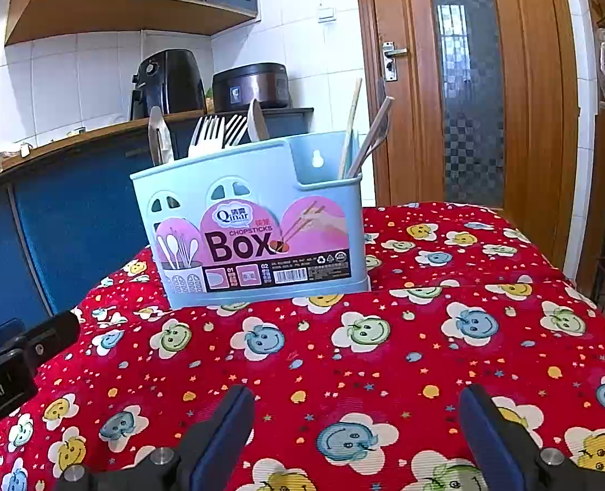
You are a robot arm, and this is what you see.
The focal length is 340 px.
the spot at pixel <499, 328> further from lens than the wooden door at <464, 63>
nope
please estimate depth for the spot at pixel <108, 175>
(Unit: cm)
approx. 65.9 cm
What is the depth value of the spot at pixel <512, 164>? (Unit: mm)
approx. 1143 mm
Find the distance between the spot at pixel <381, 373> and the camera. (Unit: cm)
approx. 17.9 cm
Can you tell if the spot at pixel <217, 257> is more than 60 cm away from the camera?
nope
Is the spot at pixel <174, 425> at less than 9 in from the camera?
yep
